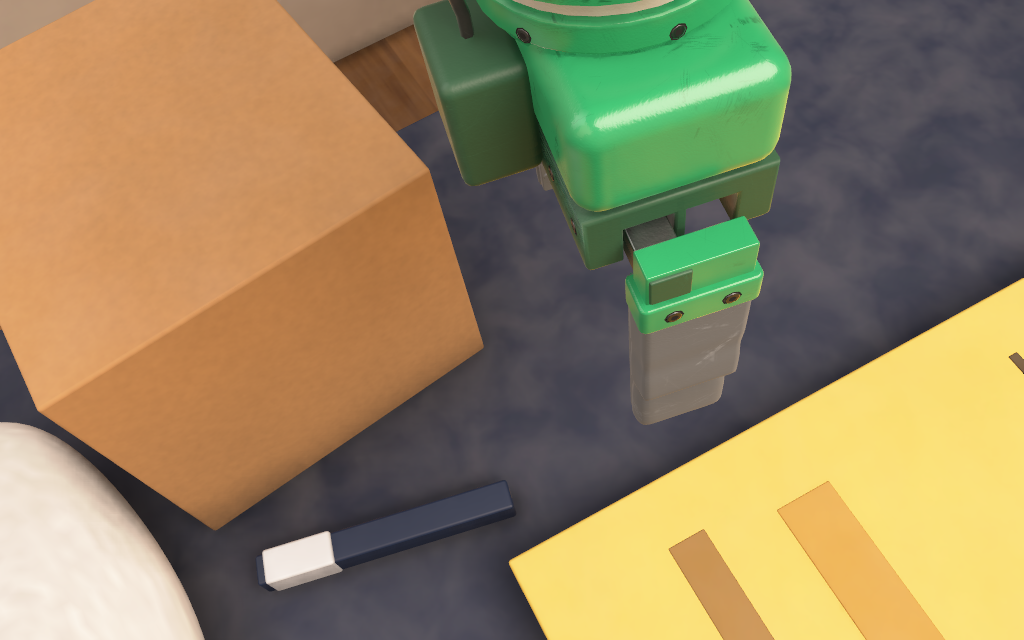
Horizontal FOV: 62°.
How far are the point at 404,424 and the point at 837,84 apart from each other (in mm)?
404

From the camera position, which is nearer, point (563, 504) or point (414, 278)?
point (414, 278)

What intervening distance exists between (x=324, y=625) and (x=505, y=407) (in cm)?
16.4

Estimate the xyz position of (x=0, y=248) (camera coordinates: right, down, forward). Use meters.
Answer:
(-0.245, -0.034, 0.406)

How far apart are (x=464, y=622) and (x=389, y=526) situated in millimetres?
67

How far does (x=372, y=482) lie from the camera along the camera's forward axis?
516 millimetres

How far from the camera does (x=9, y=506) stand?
0.455 meters

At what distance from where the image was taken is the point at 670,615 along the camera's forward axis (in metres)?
0.428

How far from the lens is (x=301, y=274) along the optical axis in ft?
1.301

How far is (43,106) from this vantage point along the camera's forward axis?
45.2 centimetres

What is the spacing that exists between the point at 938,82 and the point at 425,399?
43.7 centimetres

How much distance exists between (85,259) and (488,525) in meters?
0.257

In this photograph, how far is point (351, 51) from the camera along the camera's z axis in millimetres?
1759

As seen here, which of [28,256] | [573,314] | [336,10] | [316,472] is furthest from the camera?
[336,10]

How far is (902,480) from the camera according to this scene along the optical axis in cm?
44.9

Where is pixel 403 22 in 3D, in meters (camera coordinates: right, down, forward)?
(-0.227, -0.621, 1.771)

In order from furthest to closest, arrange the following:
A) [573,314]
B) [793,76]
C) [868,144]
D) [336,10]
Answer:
[336,10], [793,76], [868,144], [573,314]

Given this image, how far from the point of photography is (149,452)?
421 mm

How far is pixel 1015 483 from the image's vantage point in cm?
44.4

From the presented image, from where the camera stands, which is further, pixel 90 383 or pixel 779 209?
pixel 779 209

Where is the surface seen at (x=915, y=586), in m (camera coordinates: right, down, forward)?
(0.202, 0.133, 0.425)

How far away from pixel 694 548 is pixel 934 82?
0.404 metres

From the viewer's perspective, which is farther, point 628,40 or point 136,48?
point 136,48
